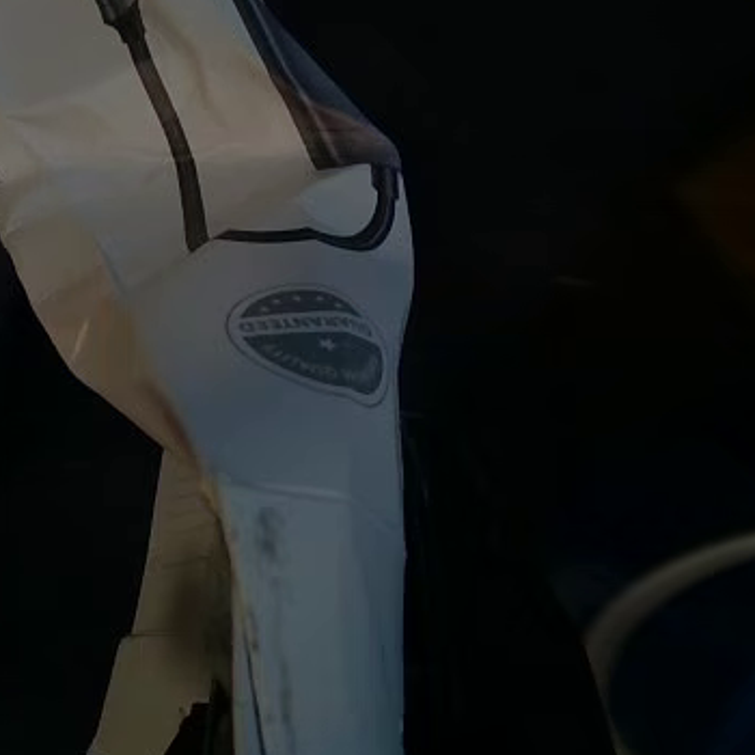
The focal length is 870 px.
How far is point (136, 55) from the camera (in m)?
0.113
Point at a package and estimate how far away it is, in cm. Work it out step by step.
Position in the image: (193, 199)
Edge pixels: (51, 335), (397, 168)
Size in pixels = √((397 − 51)² + (335 − 168)²) = 384 px
Actual size ≈ 4.7 cm
Distance = focal length × actual size ÷ size in pixels = 870 × 4.7 ÷ 384 = 10.6 cm
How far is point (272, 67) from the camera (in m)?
0.114
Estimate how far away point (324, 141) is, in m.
0.110
